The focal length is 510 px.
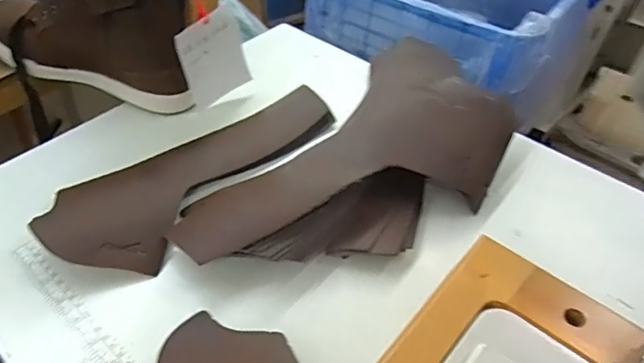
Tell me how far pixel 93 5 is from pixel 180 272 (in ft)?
0.88

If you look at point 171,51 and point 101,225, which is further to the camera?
point 171,51

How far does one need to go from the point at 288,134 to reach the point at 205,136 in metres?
0.09

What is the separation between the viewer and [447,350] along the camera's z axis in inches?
15.28

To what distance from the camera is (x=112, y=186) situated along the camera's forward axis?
17.60 inches

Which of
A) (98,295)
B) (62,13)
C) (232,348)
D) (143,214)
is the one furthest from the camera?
(62,13)

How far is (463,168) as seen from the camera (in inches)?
20.01

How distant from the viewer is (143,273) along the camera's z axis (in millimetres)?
413

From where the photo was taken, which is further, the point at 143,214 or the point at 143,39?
the point at 143,39

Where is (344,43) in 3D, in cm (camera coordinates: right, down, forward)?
(5.3, -36.0, 133.4)

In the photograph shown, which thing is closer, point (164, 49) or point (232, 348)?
point (232, 348)

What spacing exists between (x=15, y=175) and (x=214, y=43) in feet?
0.81

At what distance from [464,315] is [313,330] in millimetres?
115

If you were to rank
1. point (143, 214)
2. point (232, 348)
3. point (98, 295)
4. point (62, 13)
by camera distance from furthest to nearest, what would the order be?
point (62, 13)
point (143, 214)
point (98, 295)
point (232, 348)

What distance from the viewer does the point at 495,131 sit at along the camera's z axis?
1.739 feet

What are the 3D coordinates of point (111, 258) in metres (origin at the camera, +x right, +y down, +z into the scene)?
(-0.178, 0.065, 0.408)

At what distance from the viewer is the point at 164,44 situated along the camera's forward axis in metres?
0.50

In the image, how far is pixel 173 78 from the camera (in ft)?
1.74

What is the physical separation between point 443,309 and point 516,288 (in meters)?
0.06

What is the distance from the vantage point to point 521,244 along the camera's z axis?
491mm

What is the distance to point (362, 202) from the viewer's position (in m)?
0.46

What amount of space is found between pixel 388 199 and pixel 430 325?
12.1 cm

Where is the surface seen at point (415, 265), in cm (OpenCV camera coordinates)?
(7.8, 7.2, 45.7)
